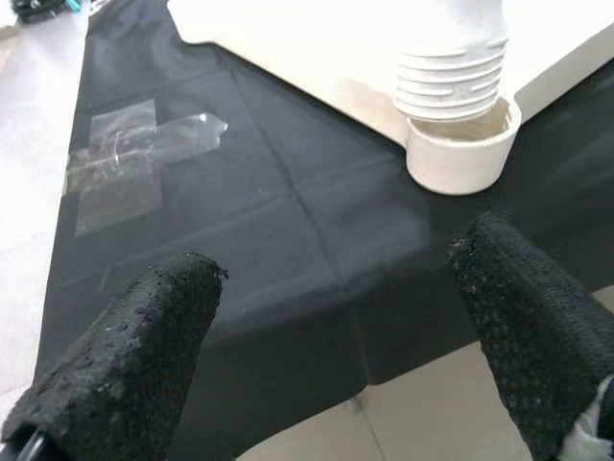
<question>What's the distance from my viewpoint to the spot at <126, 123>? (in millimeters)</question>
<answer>321 mm</answer>
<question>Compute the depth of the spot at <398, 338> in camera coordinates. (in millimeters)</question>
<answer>213 mm</answer>
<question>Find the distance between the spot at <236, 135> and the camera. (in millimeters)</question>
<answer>284 mm</answer>
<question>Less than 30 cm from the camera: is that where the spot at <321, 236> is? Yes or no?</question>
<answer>Yes</answer>
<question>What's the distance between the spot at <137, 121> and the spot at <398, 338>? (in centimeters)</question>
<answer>26.6 cm</answer>
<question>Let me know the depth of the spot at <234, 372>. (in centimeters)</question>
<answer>18.9 cm</answer>
